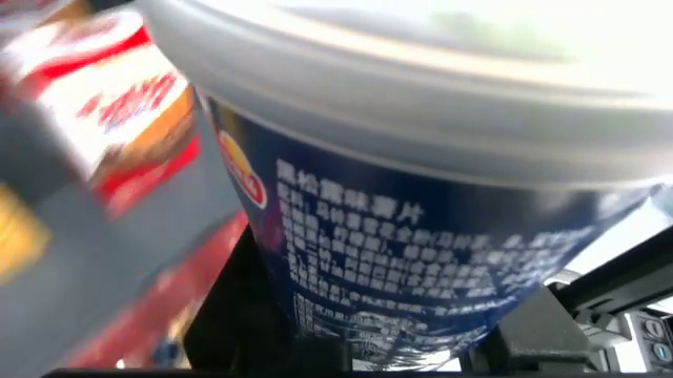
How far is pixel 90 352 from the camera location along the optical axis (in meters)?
0.25

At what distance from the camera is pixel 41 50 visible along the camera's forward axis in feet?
0.72

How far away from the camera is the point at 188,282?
29.1cm

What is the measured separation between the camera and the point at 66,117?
0.775 ft

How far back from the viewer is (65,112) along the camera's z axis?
0.770 ft
